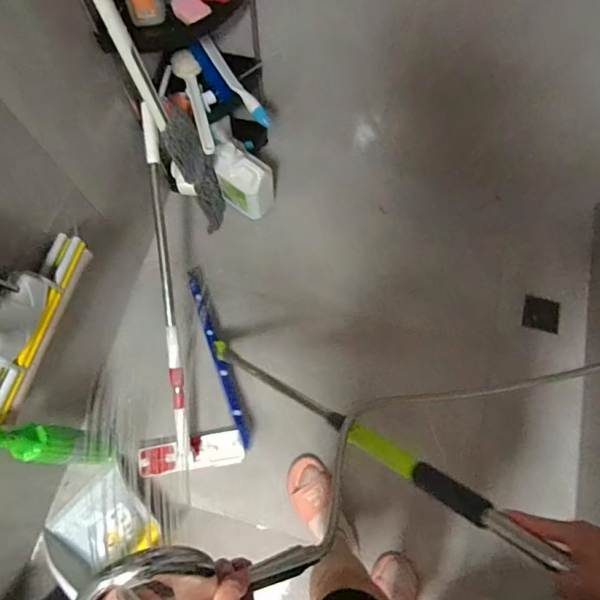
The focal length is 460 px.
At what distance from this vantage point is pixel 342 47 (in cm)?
124.0

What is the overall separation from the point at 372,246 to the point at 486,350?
0.48 m

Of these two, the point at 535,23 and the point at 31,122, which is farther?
the point at 535,23

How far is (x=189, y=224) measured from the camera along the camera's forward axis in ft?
4.62

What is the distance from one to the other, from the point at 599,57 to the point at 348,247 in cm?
80.9

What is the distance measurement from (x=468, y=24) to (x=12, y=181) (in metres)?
1.19

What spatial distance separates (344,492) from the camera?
1.26 metres

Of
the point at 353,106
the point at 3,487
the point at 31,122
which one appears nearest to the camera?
the point at 31,122

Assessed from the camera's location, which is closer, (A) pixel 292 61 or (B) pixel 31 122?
(B) pixel 31 122

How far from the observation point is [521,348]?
141.4 centimetres

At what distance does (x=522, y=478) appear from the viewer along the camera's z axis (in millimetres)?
1296

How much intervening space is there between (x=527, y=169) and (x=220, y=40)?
3.216 ft

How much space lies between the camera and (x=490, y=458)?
133.2cm

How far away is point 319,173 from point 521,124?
614mm

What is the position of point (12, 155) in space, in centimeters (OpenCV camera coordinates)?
(-48.5, -24.4, 74.8)

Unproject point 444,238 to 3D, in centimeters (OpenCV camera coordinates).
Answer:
(46.9, -20.3, 150.6)

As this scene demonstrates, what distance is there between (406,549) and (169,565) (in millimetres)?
1024

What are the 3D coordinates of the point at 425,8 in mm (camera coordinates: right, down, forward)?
(319, -743, 1161)

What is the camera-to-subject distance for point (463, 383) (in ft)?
4.54

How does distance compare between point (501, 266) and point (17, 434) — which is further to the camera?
point (501, 266)

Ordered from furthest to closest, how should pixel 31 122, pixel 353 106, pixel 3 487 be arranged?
pixel 353 106 → pixel 3 487 → pixel 31 122

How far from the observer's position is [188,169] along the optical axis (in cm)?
117.6

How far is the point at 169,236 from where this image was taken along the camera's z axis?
1363mm
